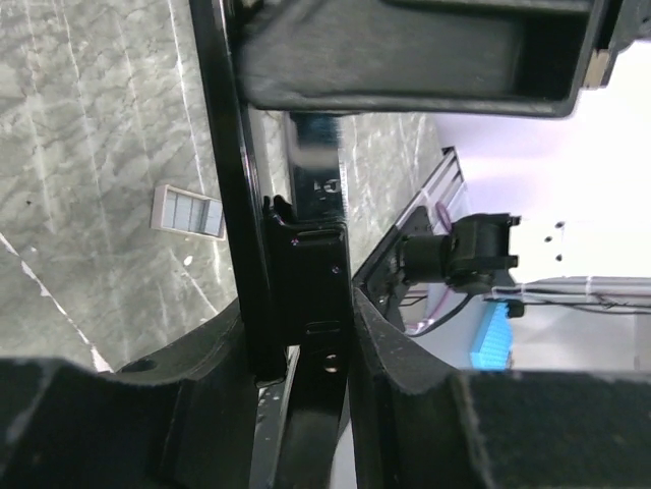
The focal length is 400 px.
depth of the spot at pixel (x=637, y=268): 0.359 m.
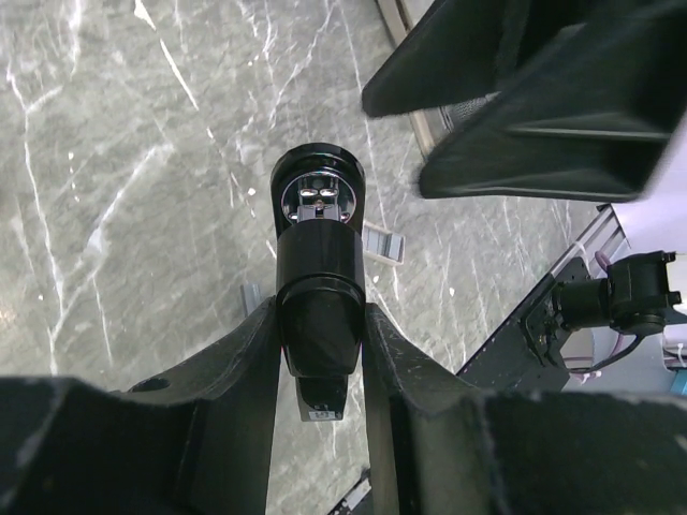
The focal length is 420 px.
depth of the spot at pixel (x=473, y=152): 0.134 m.
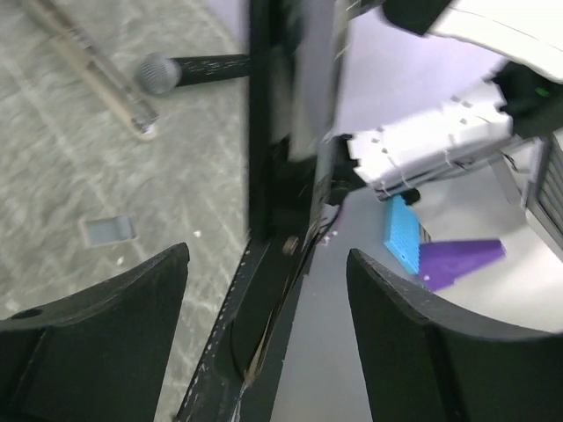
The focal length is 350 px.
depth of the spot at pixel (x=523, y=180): 0.754 m.
